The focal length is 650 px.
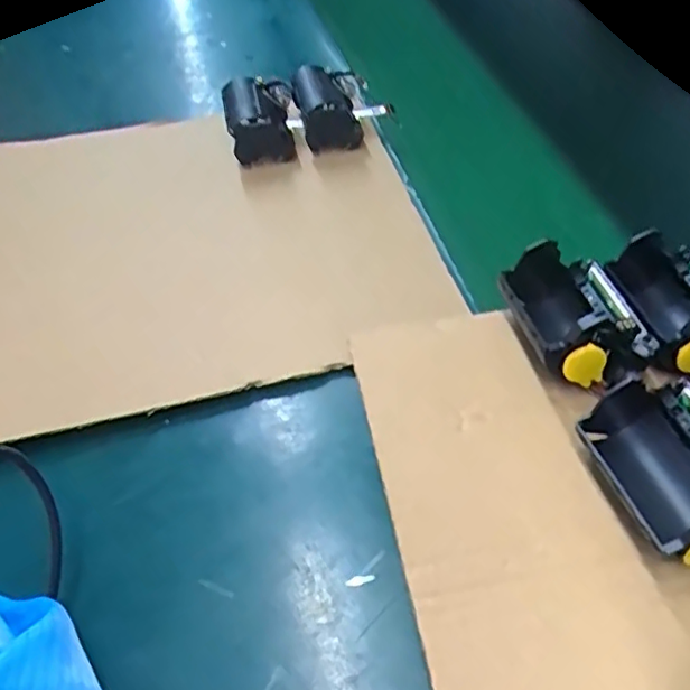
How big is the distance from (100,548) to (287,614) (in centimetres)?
10.2

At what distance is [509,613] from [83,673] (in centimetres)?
17.2

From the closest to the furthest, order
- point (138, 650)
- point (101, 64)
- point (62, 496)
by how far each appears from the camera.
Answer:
point (138, 650) → point (62, 496) → point (101, 64)

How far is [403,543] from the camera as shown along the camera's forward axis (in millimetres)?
260

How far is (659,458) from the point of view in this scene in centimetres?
27.9

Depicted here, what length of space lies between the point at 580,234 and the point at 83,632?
411 millimetres

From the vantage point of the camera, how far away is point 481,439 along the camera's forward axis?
29.6 centimetres

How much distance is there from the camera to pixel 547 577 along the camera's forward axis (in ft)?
0.840

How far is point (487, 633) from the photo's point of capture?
24.2 cm

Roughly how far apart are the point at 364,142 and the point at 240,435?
0.838ft

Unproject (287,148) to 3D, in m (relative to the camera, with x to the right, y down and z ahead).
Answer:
(-0.043, -0.147, 0.486)

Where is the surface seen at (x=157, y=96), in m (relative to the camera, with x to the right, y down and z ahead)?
(-0.168, -0.223, 0.584)

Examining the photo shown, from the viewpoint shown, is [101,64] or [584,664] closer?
[584,664]

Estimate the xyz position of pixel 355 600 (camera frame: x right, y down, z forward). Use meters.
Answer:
(0.005, 0.120, 0.306)

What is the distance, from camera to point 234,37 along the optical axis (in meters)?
0.604

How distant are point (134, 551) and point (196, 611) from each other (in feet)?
0.147

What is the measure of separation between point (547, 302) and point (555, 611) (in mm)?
159

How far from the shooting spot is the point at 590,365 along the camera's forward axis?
11.59 inches

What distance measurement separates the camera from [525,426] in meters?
0.300

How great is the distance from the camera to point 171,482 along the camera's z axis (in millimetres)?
346

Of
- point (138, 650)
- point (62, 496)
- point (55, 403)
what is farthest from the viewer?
point (55, 403)

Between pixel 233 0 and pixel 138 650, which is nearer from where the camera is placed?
pixel 138 650

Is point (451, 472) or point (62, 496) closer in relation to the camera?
point (451, 472)
